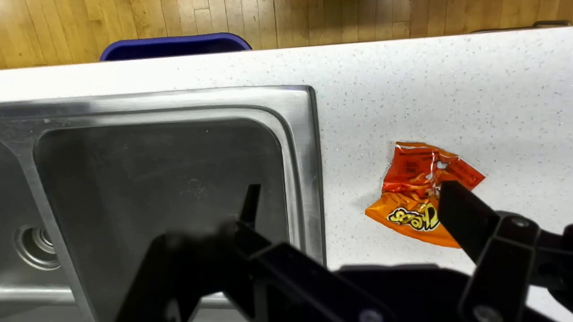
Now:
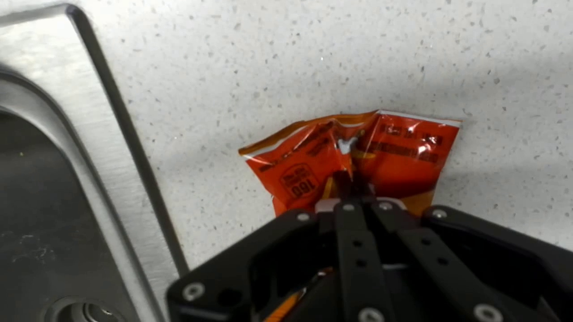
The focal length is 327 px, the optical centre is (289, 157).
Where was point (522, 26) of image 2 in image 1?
[509, 126]
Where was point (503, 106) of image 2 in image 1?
[494, 159]
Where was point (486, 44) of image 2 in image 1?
[492, 131]
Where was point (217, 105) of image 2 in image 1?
[360, 137]
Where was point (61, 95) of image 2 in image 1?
[290, 121]
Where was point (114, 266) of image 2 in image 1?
[282, 203]
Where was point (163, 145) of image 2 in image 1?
[329, 150]
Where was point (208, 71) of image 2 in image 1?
[361, 122]
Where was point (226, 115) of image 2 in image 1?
[363, 142]
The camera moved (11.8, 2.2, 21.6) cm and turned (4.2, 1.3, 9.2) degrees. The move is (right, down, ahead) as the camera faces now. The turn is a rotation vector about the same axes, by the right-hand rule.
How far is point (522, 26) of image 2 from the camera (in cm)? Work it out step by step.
In image 1: (509, 126)
Lens distortion: small
Without the rotation = (509, 126) rotated by (-4.2, -1.3, -9.2) degrees = (491, 117)
Disparity in y = 117 - 26 = 91 px
Pixels from centre = 117 - 157 = -40 px
Depth = (focal length × move down - pixels from centre × move ahead) / disparity = (327 × 2.2 - (-40) × 21.6) / 91 = (719.4 - (-864)) / 91 = 1583.4 / 91 = 17.4 cm
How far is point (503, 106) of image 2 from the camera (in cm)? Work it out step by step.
In image 1: (494, 159)
Lens distortion: small
Without the rotation = (494, 159) rotated by (-4.2, -1.3, -9.2) degrees = (483, 151)
Disparity in y = 151 - 106 = 45 px
Pixels from centre = 151 - 157 = -6 px
Depth = (focal length × move down - pixels from centre × move ahead) / disparity = (327 × 2.2 - (-6) × 21.6) / 45 = (719.4 - (-129.6)) / 45 = 849 / 45 = 18.9 cm
